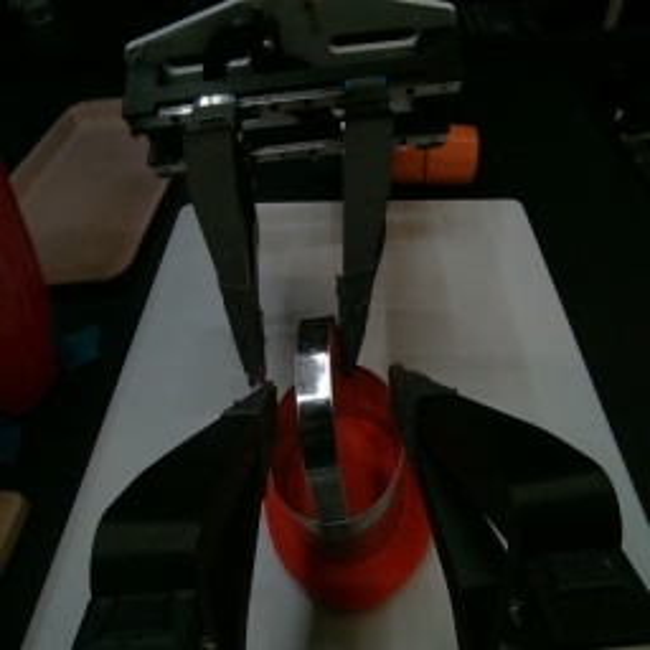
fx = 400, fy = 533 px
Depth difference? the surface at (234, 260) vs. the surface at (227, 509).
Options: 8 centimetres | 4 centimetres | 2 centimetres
8 centimetres
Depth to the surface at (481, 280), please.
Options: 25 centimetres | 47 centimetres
25 centimetres
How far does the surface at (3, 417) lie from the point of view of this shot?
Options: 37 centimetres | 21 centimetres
21 centimetres
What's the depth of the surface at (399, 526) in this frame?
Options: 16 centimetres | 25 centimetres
16 centimetres
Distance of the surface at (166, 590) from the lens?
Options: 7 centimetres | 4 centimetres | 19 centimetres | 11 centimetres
7 centimetres
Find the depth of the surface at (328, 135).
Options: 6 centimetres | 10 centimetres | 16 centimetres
16 centimetres
